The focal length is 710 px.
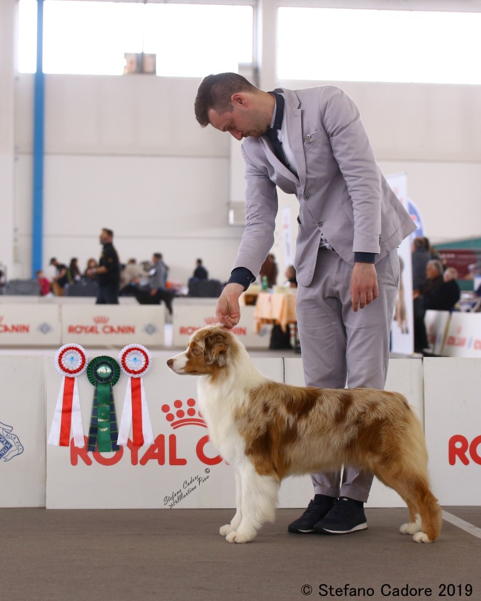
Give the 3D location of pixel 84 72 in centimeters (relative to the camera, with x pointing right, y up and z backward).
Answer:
(-465, 678, -2117)

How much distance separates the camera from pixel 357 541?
2.80m

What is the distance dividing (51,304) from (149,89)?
11.7m

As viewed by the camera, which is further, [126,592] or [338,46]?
[338,46]

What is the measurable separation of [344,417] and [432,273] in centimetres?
756

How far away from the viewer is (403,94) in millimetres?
21453

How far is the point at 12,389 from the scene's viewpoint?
11.5 feet

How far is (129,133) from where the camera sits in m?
21.7

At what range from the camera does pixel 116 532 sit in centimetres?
295

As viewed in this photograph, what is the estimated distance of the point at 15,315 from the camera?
38.1ft

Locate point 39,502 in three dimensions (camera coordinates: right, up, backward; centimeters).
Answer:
(-98, -98, -344)

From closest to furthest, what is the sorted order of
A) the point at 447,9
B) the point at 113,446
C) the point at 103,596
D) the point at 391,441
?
the point at 103,596
the point at 391,441
the point at 113,446
the point at 447,9

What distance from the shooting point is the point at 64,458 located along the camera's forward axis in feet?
11.2

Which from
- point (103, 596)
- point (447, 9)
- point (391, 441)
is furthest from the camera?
point (447, 9)

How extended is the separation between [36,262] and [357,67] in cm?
1119

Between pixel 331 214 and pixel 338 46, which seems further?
pixel 338 46

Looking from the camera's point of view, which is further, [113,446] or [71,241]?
[71,241]

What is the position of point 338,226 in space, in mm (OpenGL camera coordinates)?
(397, 301, -2881)

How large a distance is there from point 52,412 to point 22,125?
1958 cm

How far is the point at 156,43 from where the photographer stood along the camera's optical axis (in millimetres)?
21125

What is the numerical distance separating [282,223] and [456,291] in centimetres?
557

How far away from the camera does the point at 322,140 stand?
2814mm

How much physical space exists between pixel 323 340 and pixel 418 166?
20.1m
